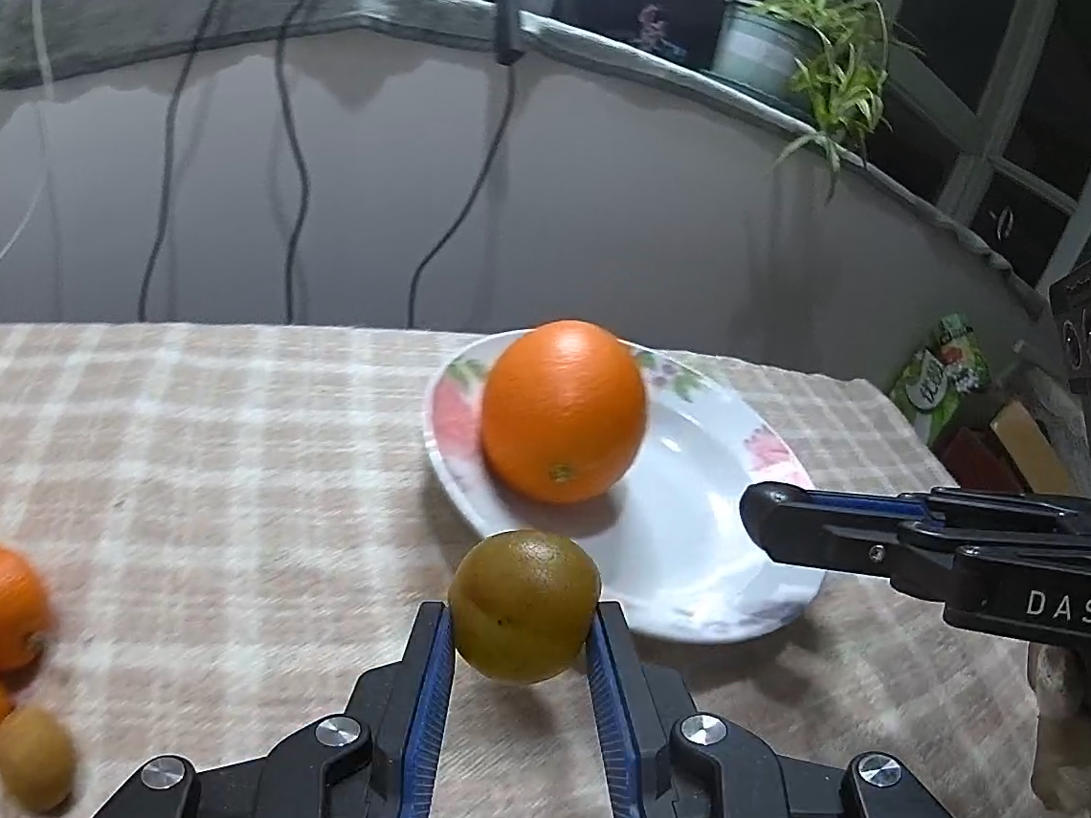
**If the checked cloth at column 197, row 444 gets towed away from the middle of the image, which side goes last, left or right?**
Right.

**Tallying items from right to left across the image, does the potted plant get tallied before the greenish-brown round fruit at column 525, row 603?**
Yes.

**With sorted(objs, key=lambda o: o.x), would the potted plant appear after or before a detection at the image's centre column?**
After.

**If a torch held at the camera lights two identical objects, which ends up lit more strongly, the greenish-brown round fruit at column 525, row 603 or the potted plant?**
The greenish-brown round fruit.

